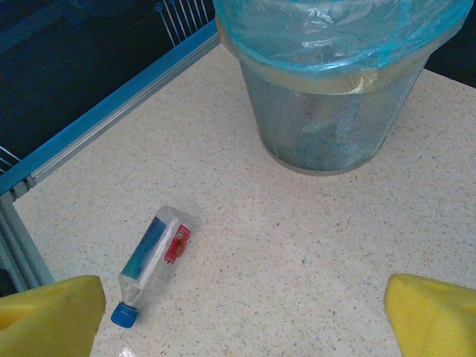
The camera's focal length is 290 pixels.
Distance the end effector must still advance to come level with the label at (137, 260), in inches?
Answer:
8.9 in forward.
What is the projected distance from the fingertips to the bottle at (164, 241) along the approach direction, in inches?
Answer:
Around 9.6 in forward.
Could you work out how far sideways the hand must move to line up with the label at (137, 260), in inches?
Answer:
Close to 5.3 in left.
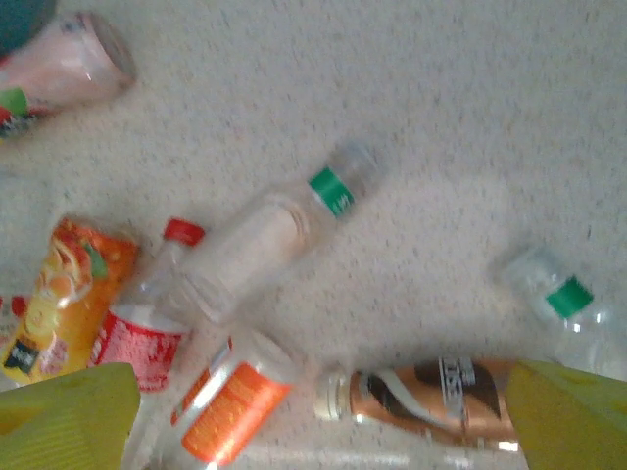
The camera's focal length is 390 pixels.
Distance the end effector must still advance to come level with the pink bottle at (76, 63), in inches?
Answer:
10.6 in forward.
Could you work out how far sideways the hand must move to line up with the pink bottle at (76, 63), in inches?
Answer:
Close to 7.7 in left.
